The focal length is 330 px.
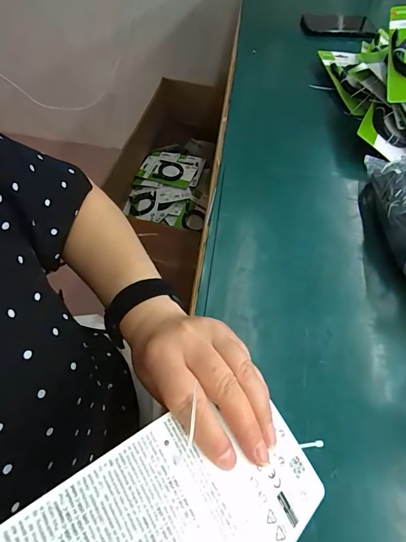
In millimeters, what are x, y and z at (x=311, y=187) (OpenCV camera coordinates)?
(165, -127, 490)

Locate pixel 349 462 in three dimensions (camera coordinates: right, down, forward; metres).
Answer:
(0.136, 0.176, 0.304)

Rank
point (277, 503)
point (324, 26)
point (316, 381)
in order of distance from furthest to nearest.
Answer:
point (324, 26) → point (316, 381) → point (277, 503)

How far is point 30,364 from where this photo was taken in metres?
0.24

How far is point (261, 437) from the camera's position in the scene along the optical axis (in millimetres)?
207

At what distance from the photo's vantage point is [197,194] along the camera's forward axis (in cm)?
106.2

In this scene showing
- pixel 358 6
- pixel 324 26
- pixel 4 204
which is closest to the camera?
pixel 4 204

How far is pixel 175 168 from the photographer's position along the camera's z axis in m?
1.07

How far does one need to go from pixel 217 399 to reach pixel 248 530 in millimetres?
69

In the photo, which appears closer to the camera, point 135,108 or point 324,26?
point 324,26

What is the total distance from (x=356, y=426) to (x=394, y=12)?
0.61 m

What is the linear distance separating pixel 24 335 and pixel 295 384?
0.813 feet

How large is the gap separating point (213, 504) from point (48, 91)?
1.06 meters

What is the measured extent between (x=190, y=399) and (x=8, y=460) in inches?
4.93

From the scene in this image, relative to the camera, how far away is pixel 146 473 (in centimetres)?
18.0

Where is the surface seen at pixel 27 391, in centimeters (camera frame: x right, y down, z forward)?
(-11.5, 7.9, 23.2)

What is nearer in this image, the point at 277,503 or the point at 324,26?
the point at 277,503

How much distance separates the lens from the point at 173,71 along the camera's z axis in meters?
1.44

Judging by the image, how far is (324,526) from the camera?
0.923 feet

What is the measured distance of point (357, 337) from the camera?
0.36 m

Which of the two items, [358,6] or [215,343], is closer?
[215,343]

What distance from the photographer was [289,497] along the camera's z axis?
0.21 m

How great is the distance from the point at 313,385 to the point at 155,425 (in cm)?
20.4
